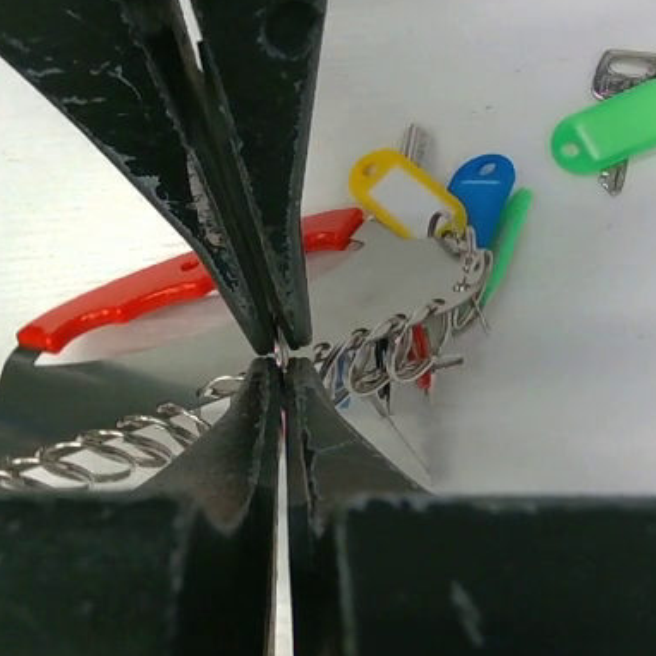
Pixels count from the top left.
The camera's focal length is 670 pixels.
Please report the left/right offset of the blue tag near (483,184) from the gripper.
Right 2.5 inches
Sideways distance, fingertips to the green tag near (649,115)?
Right 4.7 inches
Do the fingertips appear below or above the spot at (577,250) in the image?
Below
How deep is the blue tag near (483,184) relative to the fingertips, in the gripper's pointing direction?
Around 3.3 inches
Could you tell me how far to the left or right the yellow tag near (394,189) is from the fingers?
Right 1.4 inches
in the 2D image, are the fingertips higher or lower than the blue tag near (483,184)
Lower
